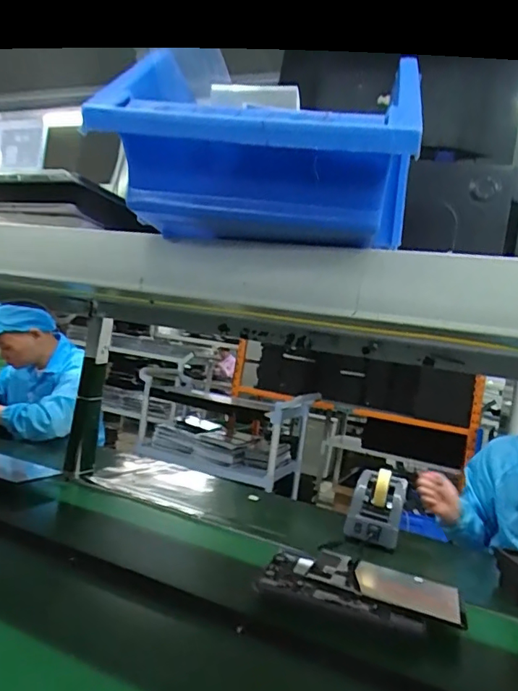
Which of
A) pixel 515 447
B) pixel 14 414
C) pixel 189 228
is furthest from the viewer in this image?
pixel 14 414

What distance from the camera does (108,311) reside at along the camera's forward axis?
116.7 cm

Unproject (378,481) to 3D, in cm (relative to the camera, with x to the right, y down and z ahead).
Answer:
(27.2, 31.0, 114.2)

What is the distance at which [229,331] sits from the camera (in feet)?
3.458

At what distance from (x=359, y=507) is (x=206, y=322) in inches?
21.19

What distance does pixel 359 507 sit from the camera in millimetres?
1131

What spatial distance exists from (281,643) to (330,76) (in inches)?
34.99

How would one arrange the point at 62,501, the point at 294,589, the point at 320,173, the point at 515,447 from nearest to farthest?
1. the point at 320,173
2. the point at 294,589
3. the point at 62,501
4. the point at 515,447

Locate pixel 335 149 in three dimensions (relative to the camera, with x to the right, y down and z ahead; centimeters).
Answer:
(4.3, -11.1, 28.4)

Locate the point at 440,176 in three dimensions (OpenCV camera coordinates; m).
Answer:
(0.223, -0.209, 0.619)

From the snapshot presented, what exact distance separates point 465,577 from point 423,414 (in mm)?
1721

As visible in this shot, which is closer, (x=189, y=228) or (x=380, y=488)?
(x=189, y=228)

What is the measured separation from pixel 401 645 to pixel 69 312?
963 mm

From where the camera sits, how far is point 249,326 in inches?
39.92

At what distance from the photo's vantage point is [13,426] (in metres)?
1.510

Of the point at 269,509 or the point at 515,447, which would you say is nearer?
the point at 515,447

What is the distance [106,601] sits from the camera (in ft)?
2.419

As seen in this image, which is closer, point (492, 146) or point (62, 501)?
point (492, 146)

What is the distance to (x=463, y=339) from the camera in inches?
13.54

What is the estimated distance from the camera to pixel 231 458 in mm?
2697

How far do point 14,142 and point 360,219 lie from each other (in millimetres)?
1152

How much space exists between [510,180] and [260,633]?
65.7 centimetres

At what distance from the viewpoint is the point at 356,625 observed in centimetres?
70.8
